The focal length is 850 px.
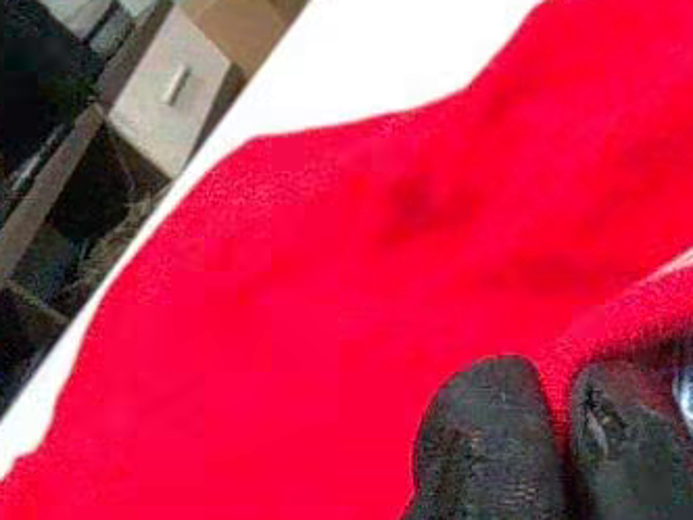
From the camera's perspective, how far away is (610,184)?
0.218m

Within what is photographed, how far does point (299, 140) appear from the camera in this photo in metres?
0.496

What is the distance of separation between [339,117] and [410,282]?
0.270m

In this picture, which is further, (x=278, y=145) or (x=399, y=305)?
(x=278, y=145)

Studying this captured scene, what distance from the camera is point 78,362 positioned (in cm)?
54.5

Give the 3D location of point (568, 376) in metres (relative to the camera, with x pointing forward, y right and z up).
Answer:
(0.083, 0.022, -0.012)

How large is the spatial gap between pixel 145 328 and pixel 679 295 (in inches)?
16.38

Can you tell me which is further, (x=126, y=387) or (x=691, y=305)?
(x=126, y=387)

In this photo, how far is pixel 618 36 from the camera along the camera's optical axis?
27.9 centimetres

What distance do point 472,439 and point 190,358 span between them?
13.76 inches

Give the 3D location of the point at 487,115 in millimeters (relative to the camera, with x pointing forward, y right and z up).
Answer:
(304, 50, 51)

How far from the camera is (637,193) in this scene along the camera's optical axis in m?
0.215

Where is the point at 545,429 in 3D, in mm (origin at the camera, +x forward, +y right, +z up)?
(71, 17, -14)

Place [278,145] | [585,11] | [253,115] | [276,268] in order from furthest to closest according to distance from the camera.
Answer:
[253,115] > [278,145] > [276,268] > [585,11]

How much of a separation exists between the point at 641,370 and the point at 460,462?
2.3cm

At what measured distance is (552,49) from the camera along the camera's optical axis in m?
0.295

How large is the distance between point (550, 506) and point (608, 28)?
0.825 feet

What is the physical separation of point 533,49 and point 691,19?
0.191ft

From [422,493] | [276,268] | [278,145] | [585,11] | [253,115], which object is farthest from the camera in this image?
[253,115]

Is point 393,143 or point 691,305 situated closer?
point 691,305

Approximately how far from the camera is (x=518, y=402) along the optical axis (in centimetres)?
7.3

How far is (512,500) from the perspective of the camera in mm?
62

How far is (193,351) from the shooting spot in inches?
16.12
